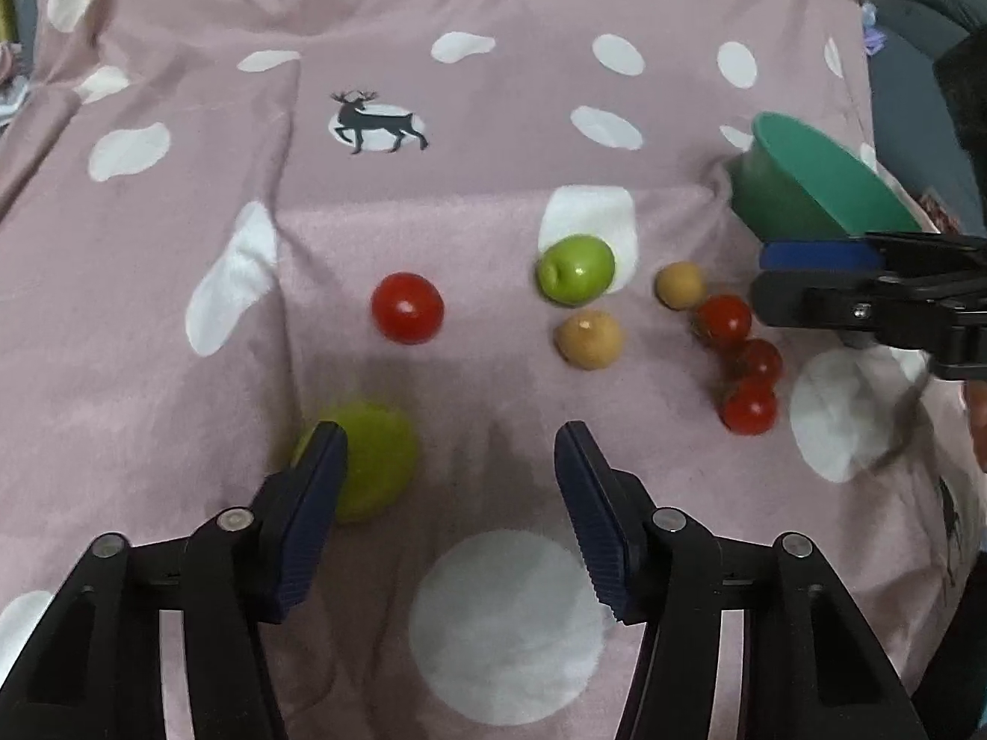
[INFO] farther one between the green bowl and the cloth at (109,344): the green bowl
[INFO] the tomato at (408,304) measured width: 3 centimetres
